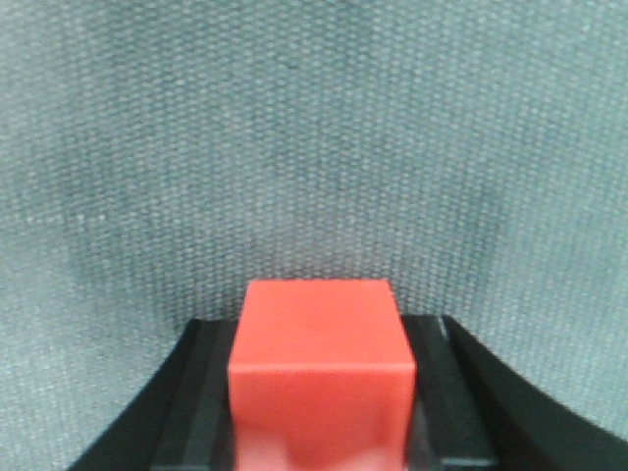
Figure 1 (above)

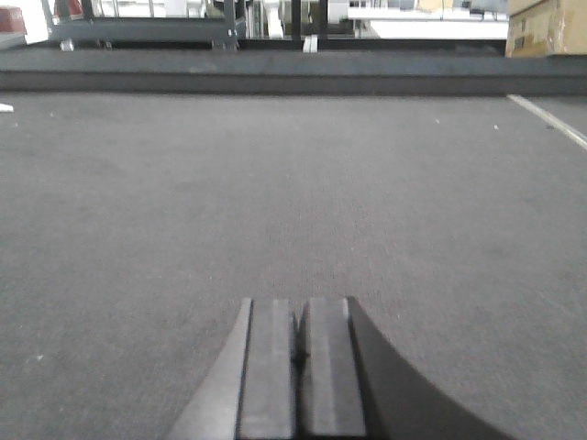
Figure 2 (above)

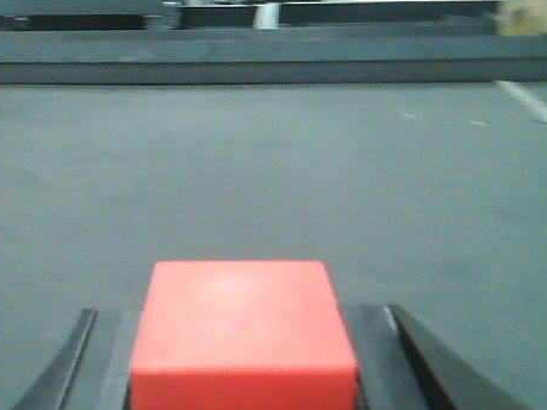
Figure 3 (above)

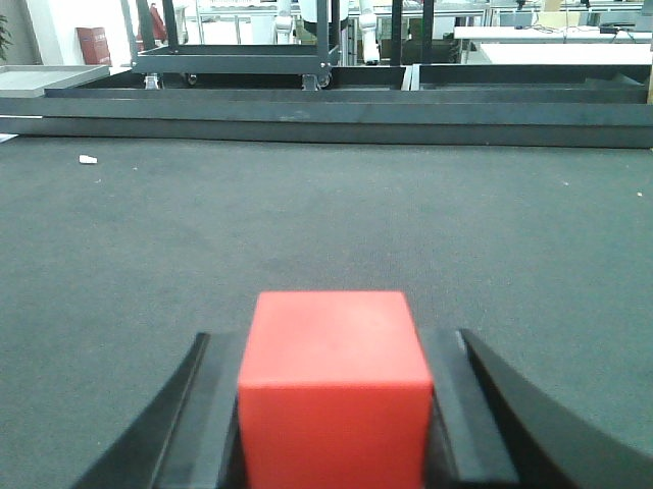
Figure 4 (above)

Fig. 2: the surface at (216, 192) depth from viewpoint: 56 centimetres.
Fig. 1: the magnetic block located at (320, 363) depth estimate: 8 centimetres.
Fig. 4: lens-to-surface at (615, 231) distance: 62 centimetres.
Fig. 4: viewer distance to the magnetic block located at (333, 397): 8 centimetres.
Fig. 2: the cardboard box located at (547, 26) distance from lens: 90 centimetres.
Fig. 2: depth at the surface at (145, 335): 35 centimetres.
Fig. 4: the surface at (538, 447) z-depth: 8 centimetres.
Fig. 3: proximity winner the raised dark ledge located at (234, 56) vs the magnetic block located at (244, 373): The magnetic block.
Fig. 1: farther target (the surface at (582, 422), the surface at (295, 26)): The surface at (295, 26).
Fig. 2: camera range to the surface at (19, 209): 53 centimetres.
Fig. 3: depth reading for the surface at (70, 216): 63 centimetres.
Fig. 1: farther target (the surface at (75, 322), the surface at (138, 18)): The surface at (75, 322).
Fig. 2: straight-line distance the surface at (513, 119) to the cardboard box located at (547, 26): 26 centimetres.
